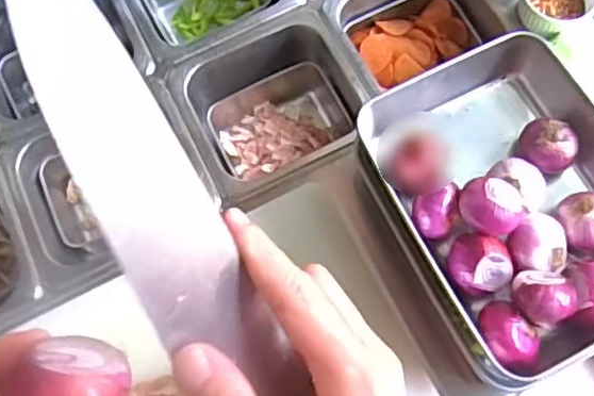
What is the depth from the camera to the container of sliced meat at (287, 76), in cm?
72.7
